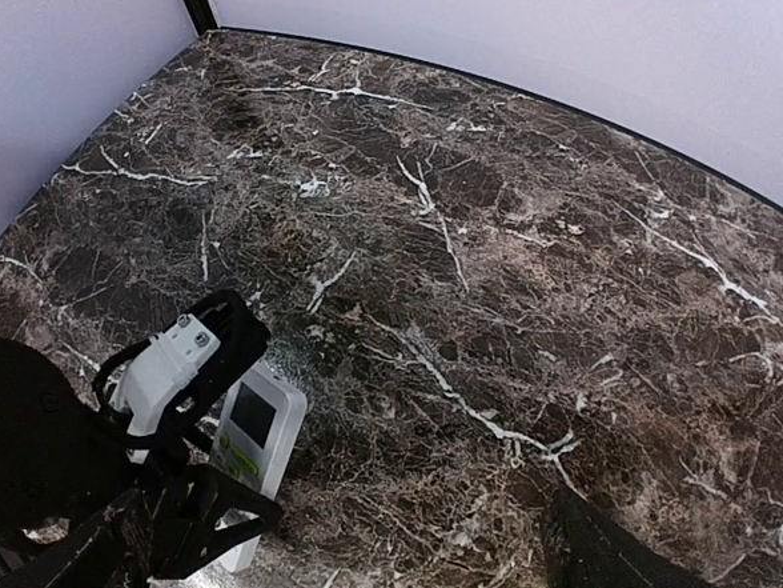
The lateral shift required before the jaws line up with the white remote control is 4.7cm to the left.
